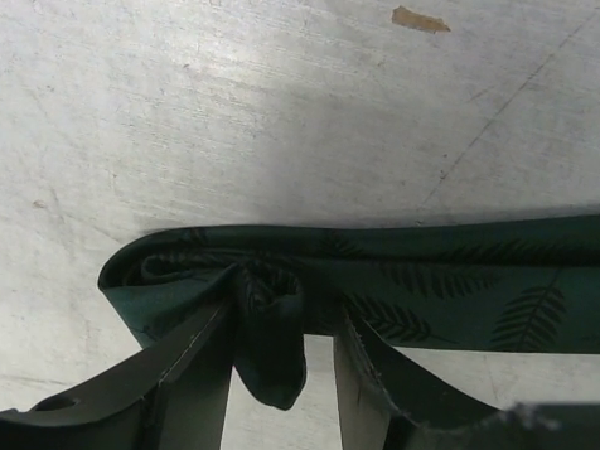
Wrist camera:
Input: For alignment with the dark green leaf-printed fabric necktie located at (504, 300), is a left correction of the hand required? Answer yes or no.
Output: No
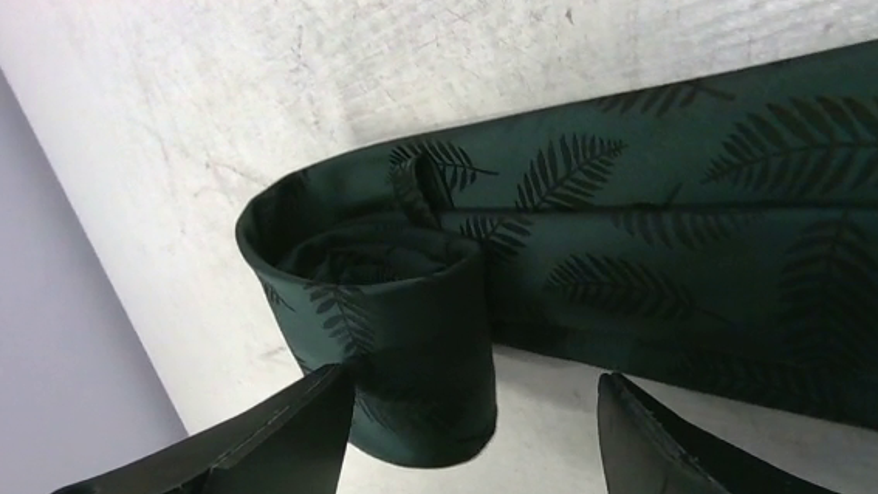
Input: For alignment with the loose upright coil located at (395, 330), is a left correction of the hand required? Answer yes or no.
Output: Yes
